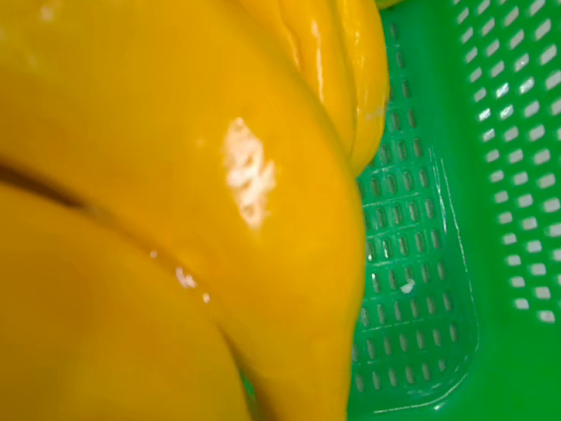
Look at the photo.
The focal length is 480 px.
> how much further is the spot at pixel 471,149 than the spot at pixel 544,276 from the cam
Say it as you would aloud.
One inch
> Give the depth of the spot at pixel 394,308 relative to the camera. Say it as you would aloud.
Seven inches
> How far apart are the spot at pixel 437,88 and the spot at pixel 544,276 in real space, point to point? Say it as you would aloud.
Three inches
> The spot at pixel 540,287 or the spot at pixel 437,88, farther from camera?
The spot at pixel 437,88
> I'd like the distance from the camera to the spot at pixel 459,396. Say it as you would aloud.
Seven inches
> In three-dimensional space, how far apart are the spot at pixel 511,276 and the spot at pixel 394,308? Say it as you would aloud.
Two inches
